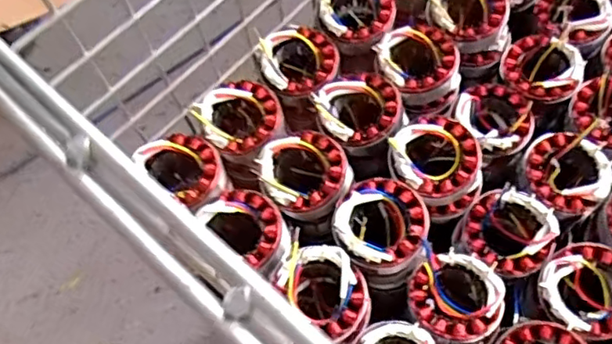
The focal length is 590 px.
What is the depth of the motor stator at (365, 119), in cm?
63.0
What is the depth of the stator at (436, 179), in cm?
58.6
